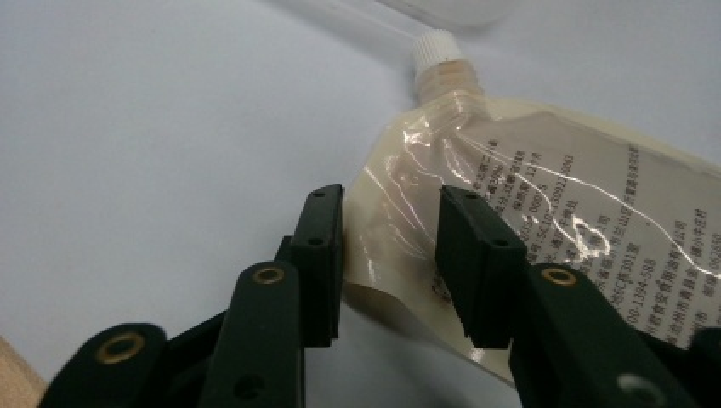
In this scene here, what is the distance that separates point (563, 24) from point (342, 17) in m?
0.099

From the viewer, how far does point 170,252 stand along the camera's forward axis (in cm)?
10.9

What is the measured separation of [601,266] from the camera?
0.290ft

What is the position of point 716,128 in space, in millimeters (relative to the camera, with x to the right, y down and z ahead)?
(137, -29, 141)

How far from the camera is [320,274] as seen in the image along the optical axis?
6.9cm

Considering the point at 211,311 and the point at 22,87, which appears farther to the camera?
the point at 22,87

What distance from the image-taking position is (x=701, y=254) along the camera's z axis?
0.092 m

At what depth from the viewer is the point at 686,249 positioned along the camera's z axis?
92mm

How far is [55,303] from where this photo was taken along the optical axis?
0.101 m

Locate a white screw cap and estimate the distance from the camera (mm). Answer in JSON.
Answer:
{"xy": [436, 50], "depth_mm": 133}

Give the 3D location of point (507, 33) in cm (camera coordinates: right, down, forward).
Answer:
(6.4, -7.4, 15.9)

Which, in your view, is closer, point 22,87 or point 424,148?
point 424,148

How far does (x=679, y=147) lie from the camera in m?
0.136

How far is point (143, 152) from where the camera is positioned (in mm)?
124

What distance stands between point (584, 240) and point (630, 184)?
23 millimetres

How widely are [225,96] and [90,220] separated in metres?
0.061

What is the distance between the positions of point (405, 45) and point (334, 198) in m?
0.096
